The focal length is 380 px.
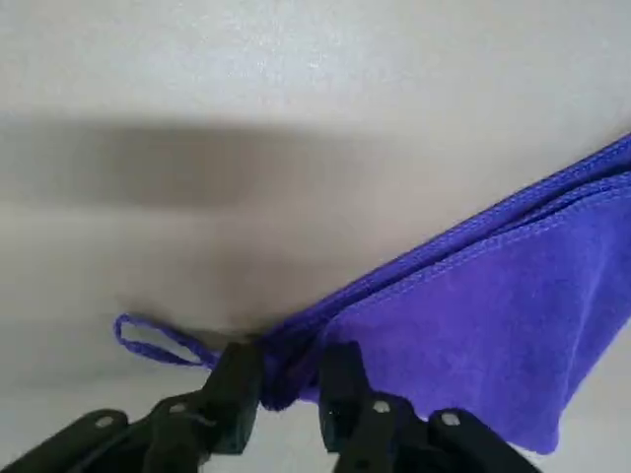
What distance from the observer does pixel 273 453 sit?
7.89 inches

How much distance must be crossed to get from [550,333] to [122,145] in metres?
0.208

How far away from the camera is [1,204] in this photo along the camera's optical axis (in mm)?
138

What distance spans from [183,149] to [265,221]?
42mm

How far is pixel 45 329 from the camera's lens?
15.6cm

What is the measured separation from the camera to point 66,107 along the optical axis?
0.132 m

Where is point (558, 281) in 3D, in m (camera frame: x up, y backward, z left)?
(-0.019, -0.179, -0.113)

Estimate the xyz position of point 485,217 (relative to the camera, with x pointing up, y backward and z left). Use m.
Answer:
(0.011, -0.173, -0.076)

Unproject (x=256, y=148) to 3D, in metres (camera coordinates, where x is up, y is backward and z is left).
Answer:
(0.036, -0.149, 0.024)

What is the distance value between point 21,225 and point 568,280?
0.768 ft

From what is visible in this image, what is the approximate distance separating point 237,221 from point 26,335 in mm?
98

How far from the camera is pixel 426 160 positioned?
16.4 cm

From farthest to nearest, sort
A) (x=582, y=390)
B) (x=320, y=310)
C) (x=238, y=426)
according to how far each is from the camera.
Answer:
(x=582, y=390), (x=320, y=310), (x=238, y=426)

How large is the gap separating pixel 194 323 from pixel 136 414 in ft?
0.180

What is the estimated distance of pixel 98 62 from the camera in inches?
5.10

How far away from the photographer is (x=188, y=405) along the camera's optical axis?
0.103 meters

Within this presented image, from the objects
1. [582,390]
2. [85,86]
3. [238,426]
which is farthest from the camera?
[582,390]

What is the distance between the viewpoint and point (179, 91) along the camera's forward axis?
0.137 m

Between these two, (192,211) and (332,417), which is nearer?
(332,417)

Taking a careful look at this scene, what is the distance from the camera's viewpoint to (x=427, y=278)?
0.561 feet

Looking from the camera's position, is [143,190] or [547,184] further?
[547,184]

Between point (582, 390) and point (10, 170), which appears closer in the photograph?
point (10, 170)

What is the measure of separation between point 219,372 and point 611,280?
0.189 meters
